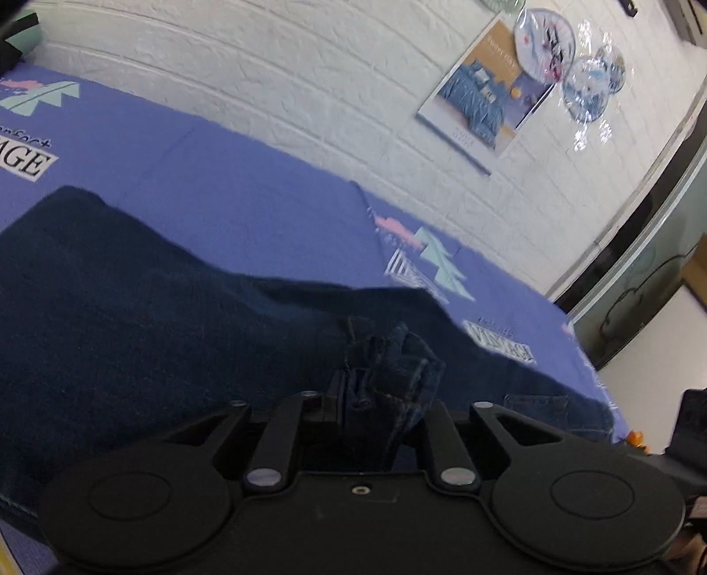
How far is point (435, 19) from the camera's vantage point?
1.227ft

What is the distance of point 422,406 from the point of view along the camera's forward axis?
3.62 inches

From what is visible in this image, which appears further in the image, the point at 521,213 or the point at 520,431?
the point at 521,213

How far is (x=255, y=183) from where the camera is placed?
12.62 inches

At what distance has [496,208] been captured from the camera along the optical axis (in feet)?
2.164

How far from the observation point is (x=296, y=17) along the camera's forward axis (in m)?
0.343

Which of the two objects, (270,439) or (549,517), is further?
(270,439)

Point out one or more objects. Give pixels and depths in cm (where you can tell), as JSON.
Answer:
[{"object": "white brick wall", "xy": [309, 89], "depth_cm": 42.7}, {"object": "purple printed sheet", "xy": [247, 195]}, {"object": "poster", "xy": [481, 93], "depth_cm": 47.3}]

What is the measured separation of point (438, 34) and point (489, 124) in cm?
19.6

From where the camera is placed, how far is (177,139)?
0.289 metres

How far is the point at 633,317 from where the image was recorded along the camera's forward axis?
1225mm

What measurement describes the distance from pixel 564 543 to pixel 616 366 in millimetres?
1788

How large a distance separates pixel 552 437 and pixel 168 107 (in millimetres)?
513

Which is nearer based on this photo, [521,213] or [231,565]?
[231,565]

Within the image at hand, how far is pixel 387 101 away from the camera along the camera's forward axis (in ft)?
1.528

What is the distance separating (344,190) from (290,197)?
140 millimetres

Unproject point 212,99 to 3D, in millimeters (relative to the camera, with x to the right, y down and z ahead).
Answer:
(-221, -301, 396)

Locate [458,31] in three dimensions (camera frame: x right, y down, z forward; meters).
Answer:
(0.162, -0.438, 0.391)
